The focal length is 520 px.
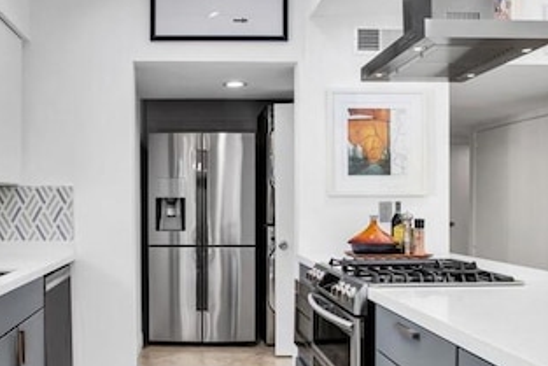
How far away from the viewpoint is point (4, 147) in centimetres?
276

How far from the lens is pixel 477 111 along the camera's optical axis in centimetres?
536

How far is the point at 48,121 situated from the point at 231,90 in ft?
5.54

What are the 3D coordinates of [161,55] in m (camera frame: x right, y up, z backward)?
(-0.72, 0.81, -3.30)

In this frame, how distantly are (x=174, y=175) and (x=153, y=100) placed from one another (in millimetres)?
954

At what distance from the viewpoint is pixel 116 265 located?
126 inches

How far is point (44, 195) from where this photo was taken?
3126mm

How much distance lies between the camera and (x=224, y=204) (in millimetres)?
4356

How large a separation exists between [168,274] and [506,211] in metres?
3.44

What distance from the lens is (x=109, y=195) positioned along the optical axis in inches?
126

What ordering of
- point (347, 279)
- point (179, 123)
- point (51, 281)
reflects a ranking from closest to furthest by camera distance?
point (347, 279) < point (51, 281) < point (179, 123)

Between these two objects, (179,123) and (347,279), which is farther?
(179,123)

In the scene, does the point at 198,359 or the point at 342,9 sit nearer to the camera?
the point at 342,9

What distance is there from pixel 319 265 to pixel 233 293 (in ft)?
6.40

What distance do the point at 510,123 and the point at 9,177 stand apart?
15.7 ft

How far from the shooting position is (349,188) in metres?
3.34

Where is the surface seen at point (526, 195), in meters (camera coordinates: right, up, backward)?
(2.28, -0.13, -5.33)

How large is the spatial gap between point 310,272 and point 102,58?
1.84m

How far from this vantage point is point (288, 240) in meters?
4.18

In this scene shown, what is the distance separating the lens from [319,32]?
3.36 metres

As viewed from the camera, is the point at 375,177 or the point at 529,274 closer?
the point at 529,274

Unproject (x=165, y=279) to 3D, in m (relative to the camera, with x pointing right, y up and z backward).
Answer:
(-0.92, -0.81, -4.27)

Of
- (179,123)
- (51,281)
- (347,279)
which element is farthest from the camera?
(179,123)
